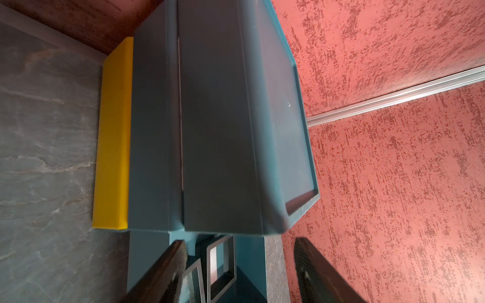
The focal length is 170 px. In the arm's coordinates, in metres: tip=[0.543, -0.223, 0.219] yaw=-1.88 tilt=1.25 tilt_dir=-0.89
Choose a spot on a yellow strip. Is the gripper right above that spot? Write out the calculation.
Yellow strip: at (110, 208)
Where the gripper would land: (150, 244)
Error right in the picture ~ -0.007 m
Error up in the picture ~ 0.029 m
Picture right, in the arm's axes = (cos(yaw), sin(yaw)) = (cos(-1.88), sin(-1.88)) = (-0.304, -0.953)
Picture up, in the arm's axes = (-sin(yaw), cos(yaw)) = (0.953, -0.304)
Move = error right * picture right + error up * picture up = -0.007 * (-0.304, -0.953) + 0.029 * (0.953, -0.304) = (0.030, -0.002) m
New position = tip + move = (0.543, -0.223) + (0.030, -0.002) = (0.573, -0.225) m
Length of the move = sqrt(0.030**2 + (-0.002)**2) = 0.030 m
Lined up (within 0.02 m)? 0.030 >= 0.02, so no
